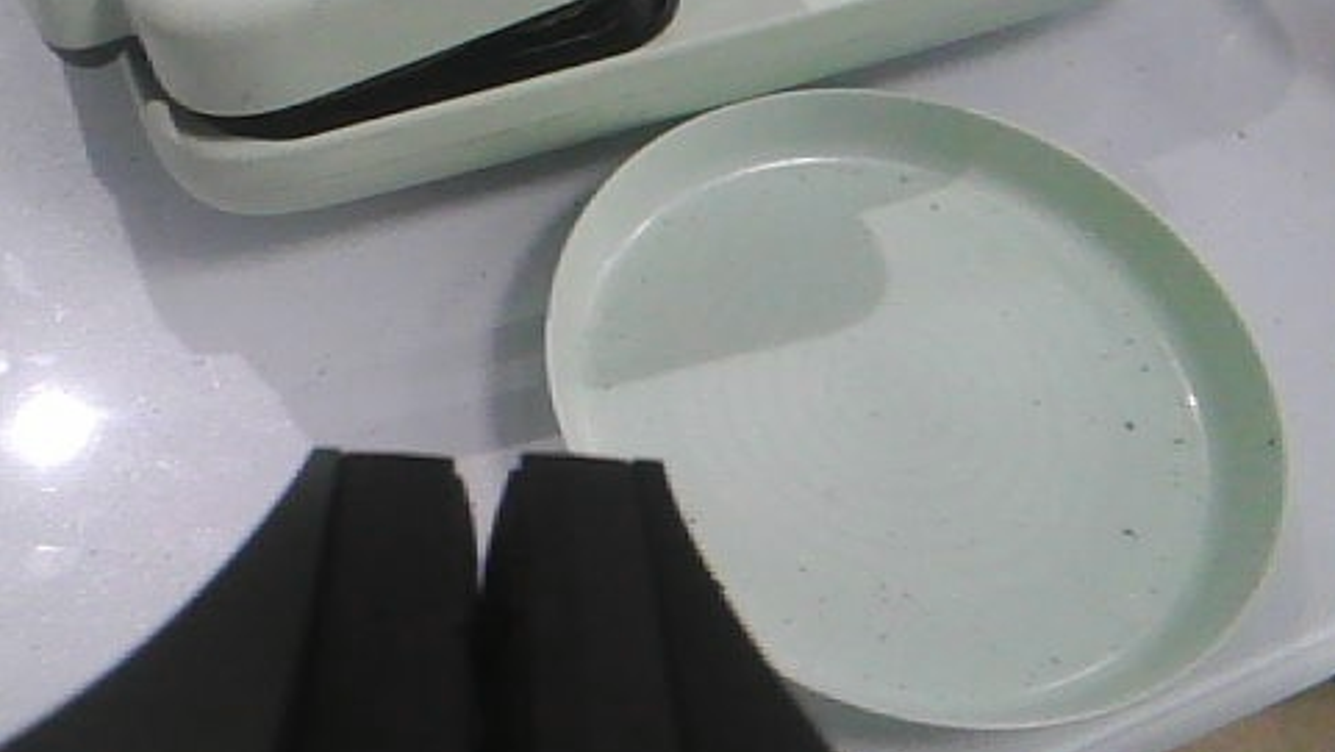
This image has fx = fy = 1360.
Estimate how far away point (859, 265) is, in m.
0.385
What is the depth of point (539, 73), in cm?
35.2
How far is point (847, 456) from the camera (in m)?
0.349
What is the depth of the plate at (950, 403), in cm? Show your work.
True span ≈ 18.3 cm
Opposite edges: (676, 130), (1183, 671)
Span in the image = √((1183 - 676)² + (671 - 130)²) = 741 px
Distance = focal length · true span / span in the image = 1360 · 18.3 / 741 = 33.6 cm
